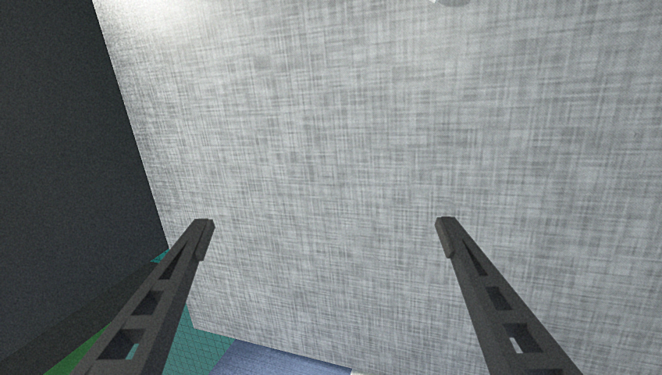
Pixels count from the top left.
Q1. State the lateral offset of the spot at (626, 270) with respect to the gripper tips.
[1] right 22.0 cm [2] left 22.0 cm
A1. [1] right 22.0 cm

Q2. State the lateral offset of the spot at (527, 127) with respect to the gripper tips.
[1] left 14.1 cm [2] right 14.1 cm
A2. [2] right 14.1 cm

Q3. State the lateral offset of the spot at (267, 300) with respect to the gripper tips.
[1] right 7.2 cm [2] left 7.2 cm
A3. [2] left 7.2 cm

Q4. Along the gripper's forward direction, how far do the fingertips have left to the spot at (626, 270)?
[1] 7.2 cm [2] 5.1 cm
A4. [2] 5.1 cm

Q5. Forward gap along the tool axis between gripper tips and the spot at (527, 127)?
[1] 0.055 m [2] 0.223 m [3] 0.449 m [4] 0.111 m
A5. [4] 0.111 m

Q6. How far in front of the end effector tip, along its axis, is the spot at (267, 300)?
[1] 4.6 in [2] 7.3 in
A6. [1] 4.6 in

